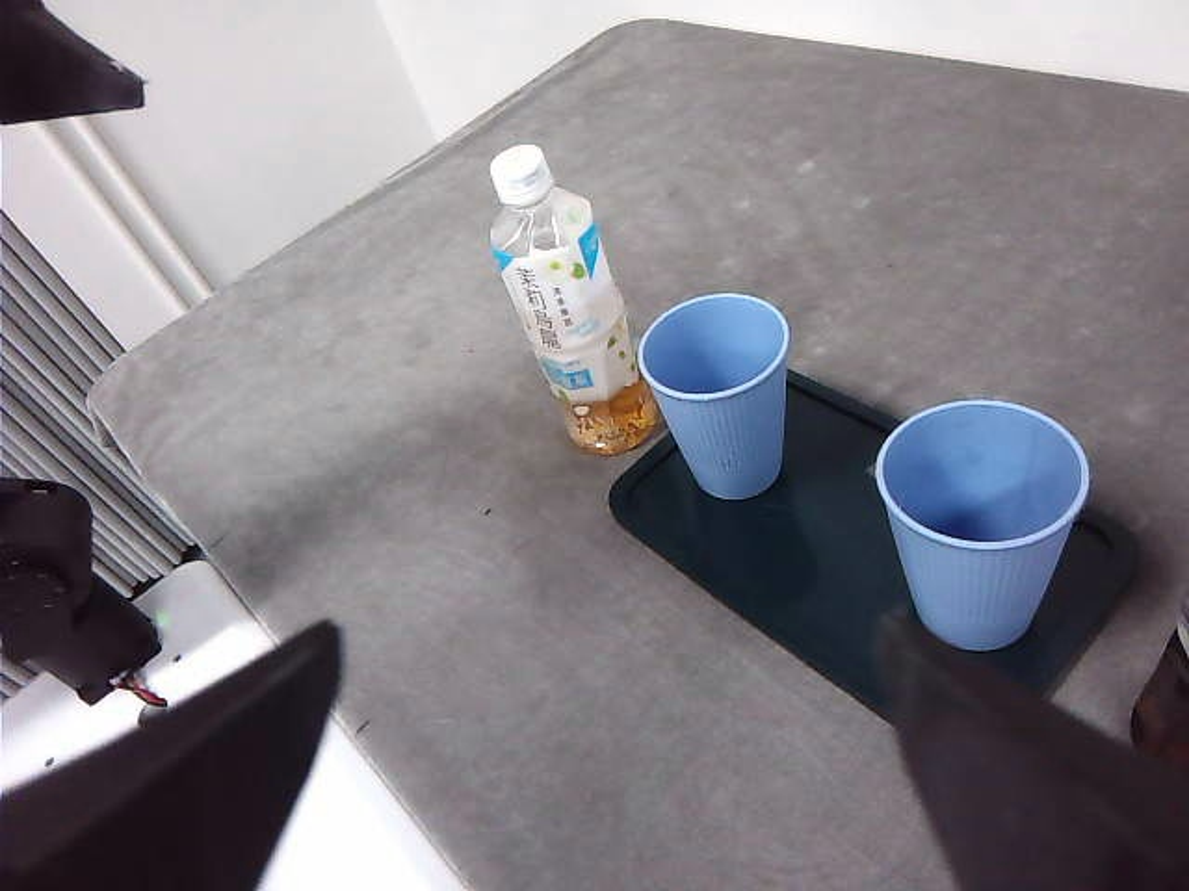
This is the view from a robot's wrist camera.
[request] I'm about to grab the jasmine bottle. How wide is it, in centimetres? Leave out the unit.
[reply] 5.9
[request] How far back from the lens is the jasmine bottle, in centimetres? Leave out the unit.
[reply] 48.0
